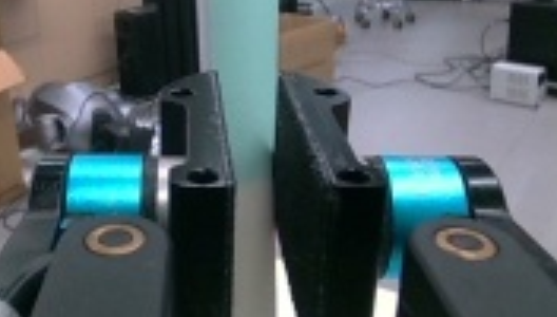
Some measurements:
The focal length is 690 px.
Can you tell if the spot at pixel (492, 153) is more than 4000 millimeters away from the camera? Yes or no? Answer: no
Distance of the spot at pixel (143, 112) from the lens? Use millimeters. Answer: It's roughly 2667 millimeters from the lens.
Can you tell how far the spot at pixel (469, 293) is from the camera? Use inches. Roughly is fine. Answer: It's roughly 3 inches from the lens.
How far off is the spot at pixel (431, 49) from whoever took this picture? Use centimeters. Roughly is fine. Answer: The spot at pixel (431, 49) sits about 390 centimeters away.
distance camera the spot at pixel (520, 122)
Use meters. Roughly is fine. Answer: The spot at pixel (520, 122) sits about 2.86 meters away.
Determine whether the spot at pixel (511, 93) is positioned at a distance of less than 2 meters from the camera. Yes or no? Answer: no
